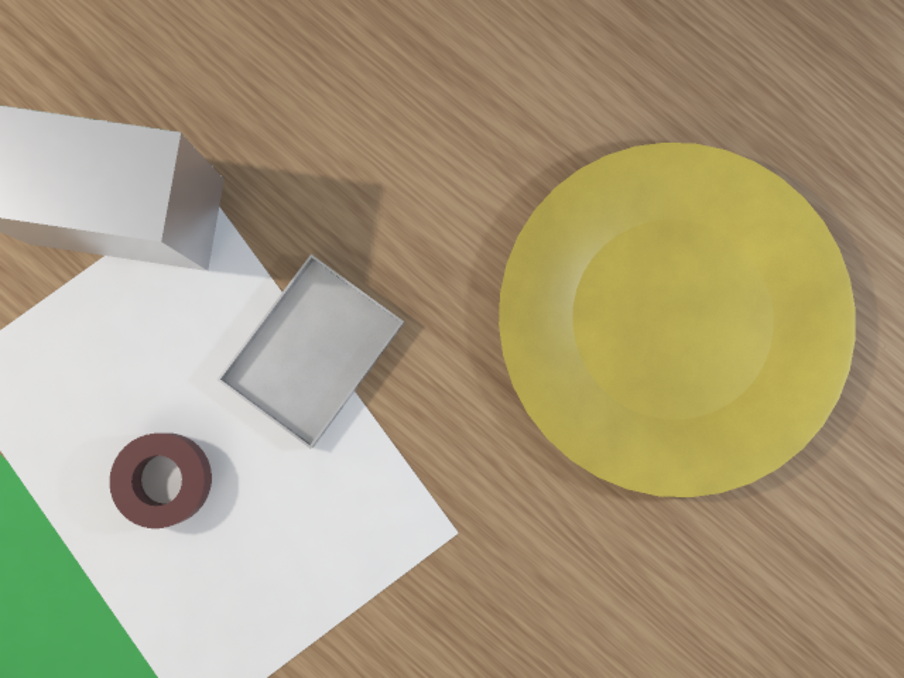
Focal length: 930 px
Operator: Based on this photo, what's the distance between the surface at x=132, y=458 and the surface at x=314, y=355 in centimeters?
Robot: 13.2
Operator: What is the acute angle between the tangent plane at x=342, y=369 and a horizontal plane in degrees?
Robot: 0
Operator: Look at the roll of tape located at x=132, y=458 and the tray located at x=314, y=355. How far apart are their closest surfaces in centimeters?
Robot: 4.3
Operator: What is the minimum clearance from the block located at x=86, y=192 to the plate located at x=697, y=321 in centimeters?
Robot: 19.5
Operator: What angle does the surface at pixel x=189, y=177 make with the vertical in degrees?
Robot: 0
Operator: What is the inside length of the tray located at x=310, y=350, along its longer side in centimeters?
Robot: 9.9
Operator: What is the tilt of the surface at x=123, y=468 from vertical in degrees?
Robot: 90
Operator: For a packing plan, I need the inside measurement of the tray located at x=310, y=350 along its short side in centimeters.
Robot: 7.3
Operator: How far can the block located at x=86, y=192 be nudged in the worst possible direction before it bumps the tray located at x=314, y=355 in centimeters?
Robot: 5.2
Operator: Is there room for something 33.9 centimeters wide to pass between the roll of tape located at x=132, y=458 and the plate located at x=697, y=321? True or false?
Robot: False.
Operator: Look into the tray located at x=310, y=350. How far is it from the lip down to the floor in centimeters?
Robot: 1.0
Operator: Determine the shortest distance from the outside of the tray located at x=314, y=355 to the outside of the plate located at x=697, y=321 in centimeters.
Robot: 6.2
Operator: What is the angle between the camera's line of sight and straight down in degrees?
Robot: 5
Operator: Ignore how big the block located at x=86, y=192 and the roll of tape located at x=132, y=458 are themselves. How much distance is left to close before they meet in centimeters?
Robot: 11.0
